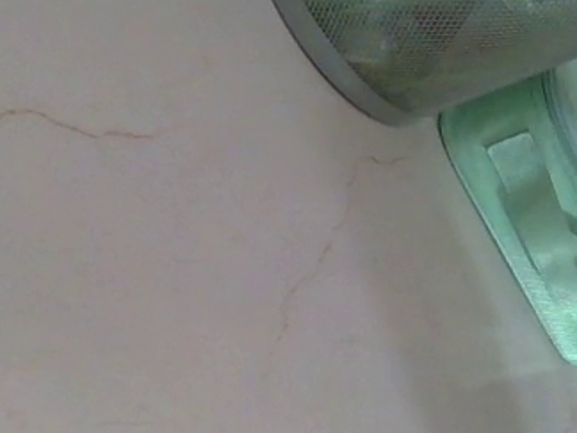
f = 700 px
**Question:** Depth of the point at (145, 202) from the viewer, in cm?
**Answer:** 28.7 cm from the camera.

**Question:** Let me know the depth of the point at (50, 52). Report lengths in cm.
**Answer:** 27.4 cm.

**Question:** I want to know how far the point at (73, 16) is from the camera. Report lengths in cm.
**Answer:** Close to 29.0 cm.

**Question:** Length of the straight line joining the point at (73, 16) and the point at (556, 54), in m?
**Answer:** Roughly 0.283 m.

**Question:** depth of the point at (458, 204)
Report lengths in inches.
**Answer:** Maybe 20.9 in.

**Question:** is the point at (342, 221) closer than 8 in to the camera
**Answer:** No

